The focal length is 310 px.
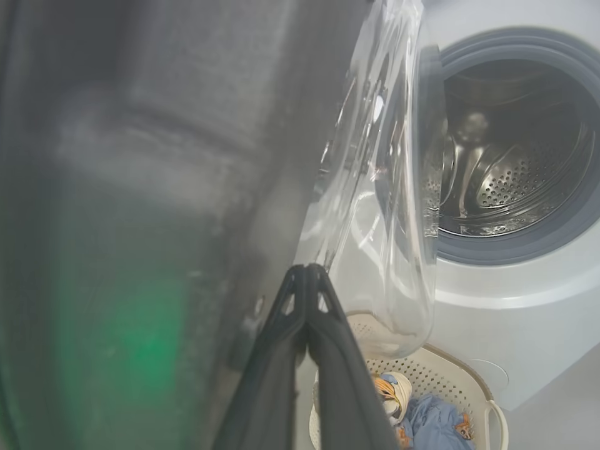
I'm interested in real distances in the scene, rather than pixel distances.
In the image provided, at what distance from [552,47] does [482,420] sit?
0.543m

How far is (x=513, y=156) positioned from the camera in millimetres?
426

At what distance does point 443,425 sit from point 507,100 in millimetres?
501

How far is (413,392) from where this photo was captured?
60.6 cm

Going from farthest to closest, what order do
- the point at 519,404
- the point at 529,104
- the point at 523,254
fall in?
the point at 519,404 → the point at 523,254 → the point at 529,104

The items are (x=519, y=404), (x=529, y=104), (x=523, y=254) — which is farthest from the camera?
(x=519, y=404)

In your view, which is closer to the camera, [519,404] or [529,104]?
[529,104]

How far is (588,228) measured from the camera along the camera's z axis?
40.6 cm

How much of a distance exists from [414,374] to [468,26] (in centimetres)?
57.8

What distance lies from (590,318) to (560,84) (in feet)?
1.163

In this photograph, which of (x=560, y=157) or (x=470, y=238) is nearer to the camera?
(x=560, y=157)

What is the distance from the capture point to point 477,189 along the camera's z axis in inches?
18.67

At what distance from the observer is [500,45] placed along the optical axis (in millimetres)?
336

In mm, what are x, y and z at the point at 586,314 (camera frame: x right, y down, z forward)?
(438, 137, 445)

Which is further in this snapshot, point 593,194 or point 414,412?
point 414,412

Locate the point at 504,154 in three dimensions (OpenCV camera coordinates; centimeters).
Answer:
(29.7, -10.3, 43.1)

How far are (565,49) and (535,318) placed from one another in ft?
1.299

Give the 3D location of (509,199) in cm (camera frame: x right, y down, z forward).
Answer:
(32.2, -3.9, 45.9)

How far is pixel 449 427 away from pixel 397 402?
3.93 inches

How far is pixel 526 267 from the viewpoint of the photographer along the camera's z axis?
466 millimetres

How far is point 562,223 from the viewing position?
41.6 centimetres

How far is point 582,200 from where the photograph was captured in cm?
39.1

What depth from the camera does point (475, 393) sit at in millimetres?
519
